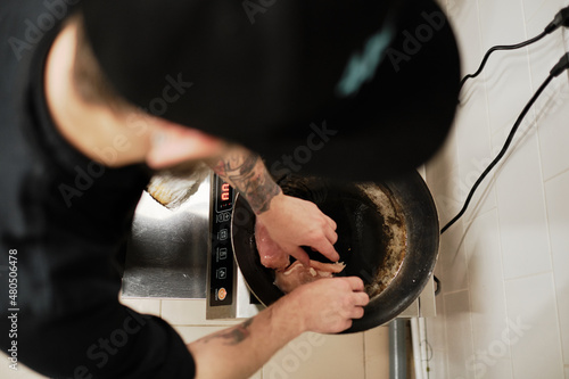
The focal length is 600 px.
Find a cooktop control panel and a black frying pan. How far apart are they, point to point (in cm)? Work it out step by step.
Cooktop control panel: at (221, 245), depth ≈ 95.1 cm
Black frying pan: at (354, 240), depth ≈ 93.7 cm
Gap in the image plane ≈ 20.9 cm
Depth gap = 95.1 − 93.7 = 1.4 cm
Total distance = √(gap in the image plane² + depth gap²) = √(20.9² + 1.4²) = 20.9 cm
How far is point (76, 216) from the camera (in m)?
0.641
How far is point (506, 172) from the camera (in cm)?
89.4
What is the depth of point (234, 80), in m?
0.521
